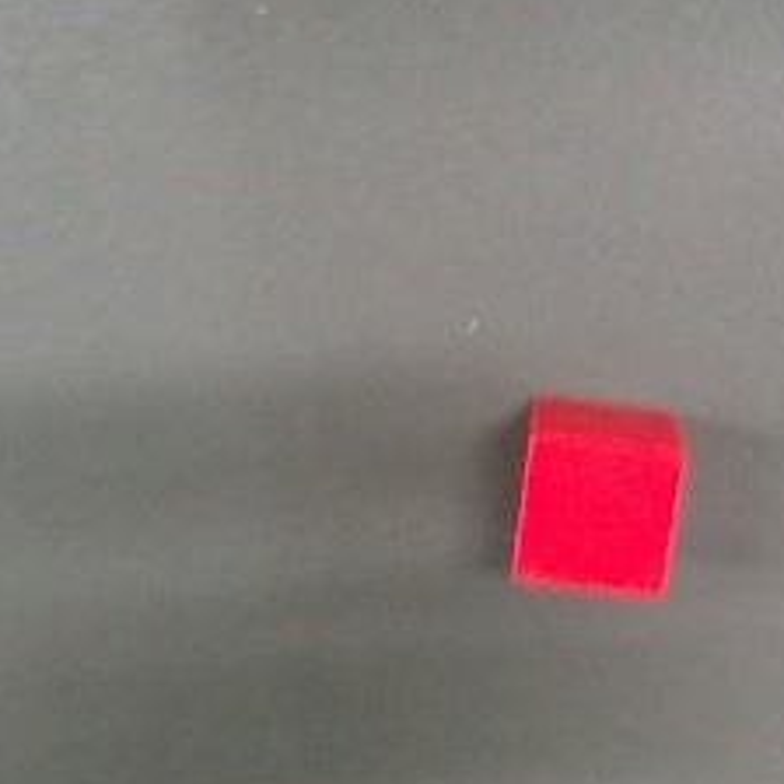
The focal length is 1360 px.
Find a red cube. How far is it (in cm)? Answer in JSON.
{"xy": [600, 502], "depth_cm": 30.3}
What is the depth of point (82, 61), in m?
0.311
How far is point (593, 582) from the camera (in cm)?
30.7
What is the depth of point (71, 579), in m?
0.337
